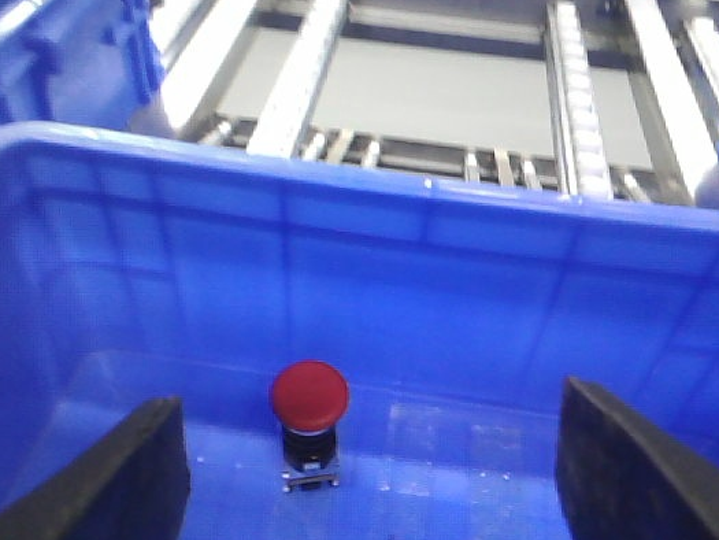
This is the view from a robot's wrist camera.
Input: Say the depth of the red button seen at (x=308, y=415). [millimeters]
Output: 324 millimeters
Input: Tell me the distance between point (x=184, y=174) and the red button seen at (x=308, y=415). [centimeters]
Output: 13 centimeters
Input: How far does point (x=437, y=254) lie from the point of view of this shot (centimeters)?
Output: 33 centimeters
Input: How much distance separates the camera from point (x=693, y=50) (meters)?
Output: 0.84 meters
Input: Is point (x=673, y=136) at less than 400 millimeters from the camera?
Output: no
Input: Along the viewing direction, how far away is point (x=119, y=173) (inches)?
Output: 13 inches
